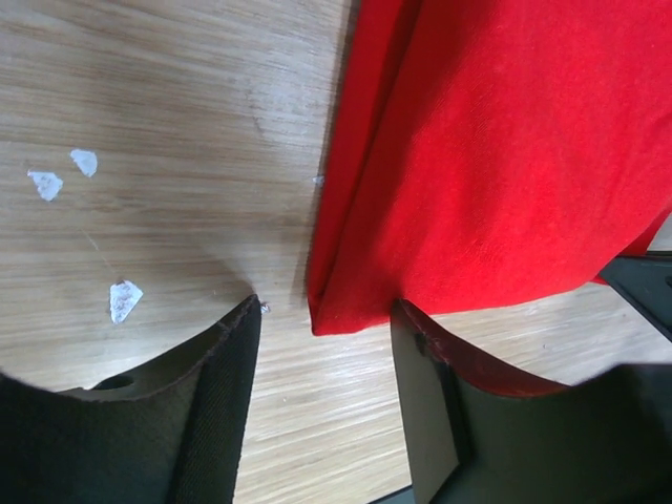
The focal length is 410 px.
> How much left-right adjustment before the fingers are lined up with the red cloth at (500,156) in mm? Number only. Use signs: + is right.
58
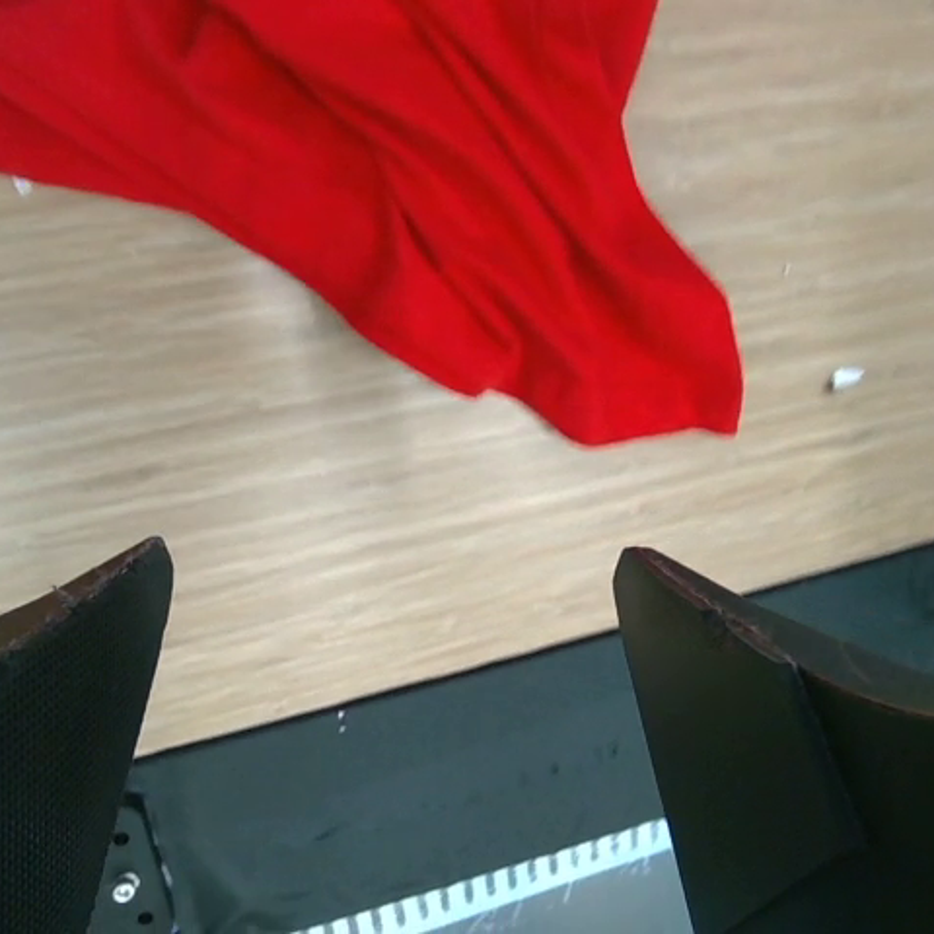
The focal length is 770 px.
> How much left-right adjustment before the fingers are lined up with the red cloth at (421,154) in mm? Number only. Positive means right.
6
